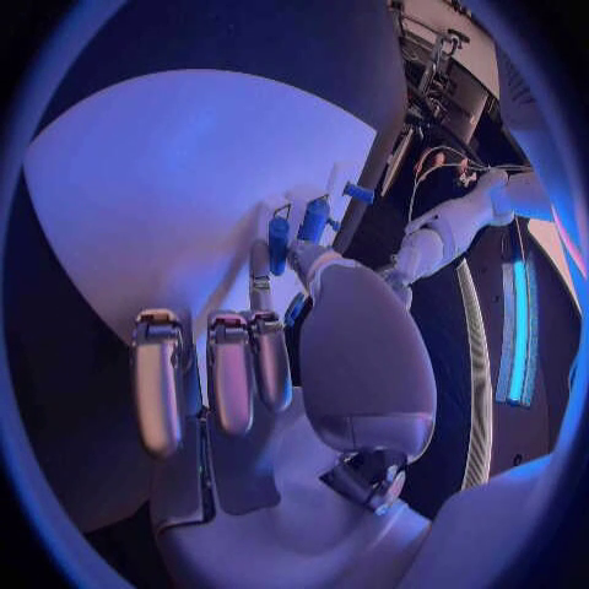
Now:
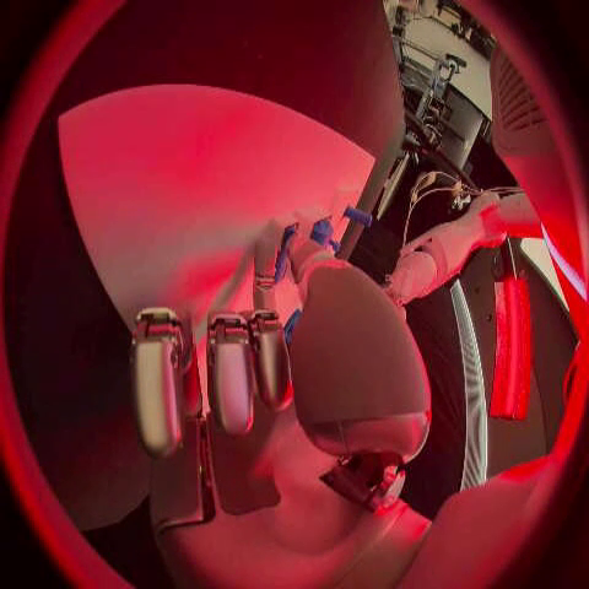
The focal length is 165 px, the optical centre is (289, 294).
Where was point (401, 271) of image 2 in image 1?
[407, 250]
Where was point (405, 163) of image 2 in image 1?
[409, 138]
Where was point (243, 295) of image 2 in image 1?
[238, 287]
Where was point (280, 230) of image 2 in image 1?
[270, 213]
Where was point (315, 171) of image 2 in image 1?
[311, 148]
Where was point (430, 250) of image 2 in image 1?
[436, 228]
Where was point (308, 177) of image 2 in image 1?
[303, 155]
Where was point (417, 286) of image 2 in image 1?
[423, 265]
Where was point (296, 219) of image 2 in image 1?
[288, 200]
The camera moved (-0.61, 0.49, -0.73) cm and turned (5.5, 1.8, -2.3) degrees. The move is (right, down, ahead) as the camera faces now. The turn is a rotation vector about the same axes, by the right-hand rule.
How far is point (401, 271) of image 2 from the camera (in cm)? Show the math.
Match in image 1: (407, 250)
Lens distortion: too large to triangulate
Depth by eye ≈ 34.8 cm
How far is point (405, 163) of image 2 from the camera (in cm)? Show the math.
Match in image 1: (409, 138)
Lens distortion: too large to triangulate
Depth by eye ≈ 114.6 cm
